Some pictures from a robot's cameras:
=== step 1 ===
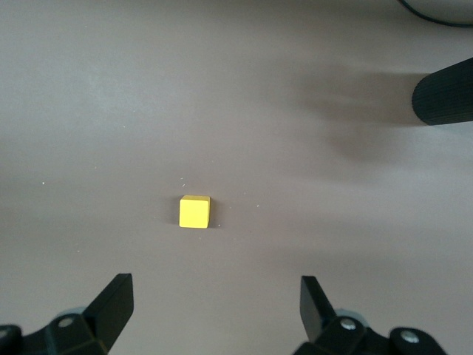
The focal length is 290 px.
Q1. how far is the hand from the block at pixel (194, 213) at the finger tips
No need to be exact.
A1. 331 mm.

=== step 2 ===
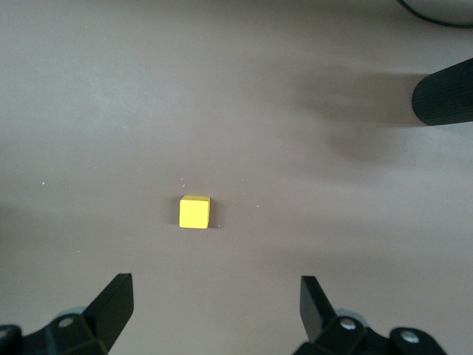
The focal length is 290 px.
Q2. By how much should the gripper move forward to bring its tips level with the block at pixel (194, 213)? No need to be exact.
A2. 324 mm.

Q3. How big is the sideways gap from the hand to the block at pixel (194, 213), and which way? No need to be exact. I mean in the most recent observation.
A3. 61 mm left.

